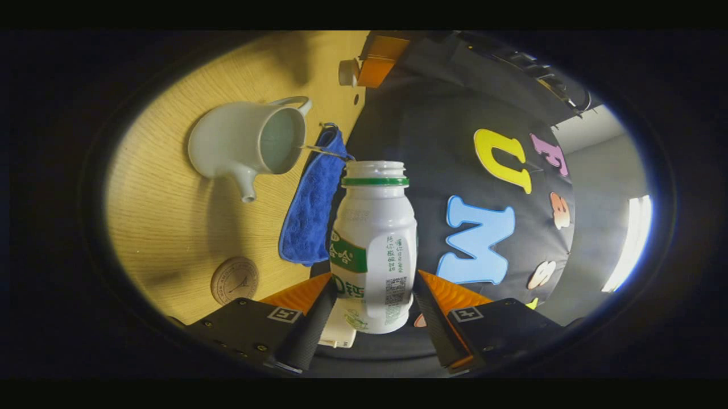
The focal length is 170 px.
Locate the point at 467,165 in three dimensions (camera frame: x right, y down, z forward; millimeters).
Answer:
(361, -210, 494)

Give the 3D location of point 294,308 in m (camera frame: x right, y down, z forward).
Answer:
(-0.041, 0.061, 0.082)

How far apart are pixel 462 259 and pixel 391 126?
1.898ft

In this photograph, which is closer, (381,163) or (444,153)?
(381,163)

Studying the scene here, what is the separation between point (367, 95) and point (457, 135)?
393 millimetres

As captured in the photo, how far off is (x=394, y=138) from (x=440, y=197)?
27.4cm

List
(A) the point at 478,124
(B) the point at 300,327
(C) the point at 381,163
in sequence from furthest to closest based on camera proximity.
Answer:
1. (A) the point at 478,124
2. (C) the point at 381,163
3. (B) the point at 300,327

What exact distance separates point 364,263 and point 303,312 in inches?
1.98

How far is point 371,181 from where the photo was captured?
0.308 feet

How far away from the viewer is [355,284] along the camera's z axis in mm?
104

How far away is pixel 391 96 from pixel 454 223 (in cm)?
59.9

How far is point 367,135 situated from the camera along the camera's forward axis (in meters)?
0.532

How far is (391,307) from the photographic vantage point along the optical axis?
0.111 m

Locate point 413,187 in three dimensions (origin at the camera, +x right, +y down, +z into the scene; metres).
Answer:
(0.152, -0.106, 0.510)

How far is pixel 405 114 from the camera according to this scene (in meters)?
0.521

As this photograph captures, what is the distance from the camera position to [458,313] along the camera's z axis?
2.57 inches

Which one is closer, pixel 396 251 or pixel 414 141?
pixel 396 251

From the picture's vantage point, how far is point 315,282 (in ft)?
0.395

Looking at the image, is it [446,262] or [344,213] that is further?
[446,262]

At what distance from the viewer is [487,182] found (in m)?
0.488

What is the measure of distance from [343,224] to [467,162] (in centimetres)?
58.9

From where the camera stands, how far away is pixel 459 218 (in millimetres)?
494

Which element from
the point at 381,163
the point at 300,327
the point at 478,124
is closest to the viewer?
the point at 300,327
